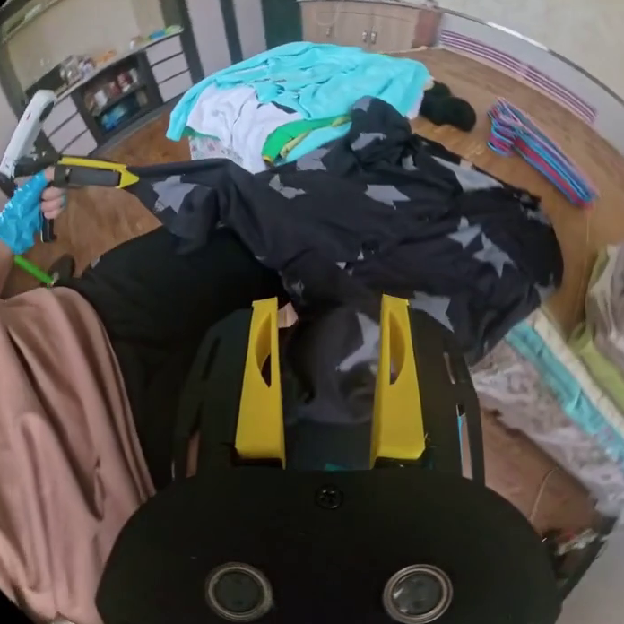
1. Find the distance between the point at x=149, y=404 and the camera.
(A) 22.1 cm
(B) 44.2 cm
A
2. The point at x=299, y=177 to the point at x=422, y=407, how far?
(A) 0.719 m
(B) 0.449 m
B
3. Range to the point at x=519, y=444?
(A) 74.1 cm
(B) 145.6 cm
A
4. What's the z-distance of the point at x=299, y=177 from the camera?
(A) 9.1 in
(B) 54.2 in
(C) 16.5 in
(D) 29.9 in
C
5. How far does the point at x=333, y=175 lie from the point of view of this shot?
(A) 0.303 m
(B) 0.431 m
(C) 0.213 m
B
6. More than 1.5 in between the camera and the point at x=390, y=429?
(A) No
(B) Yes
B
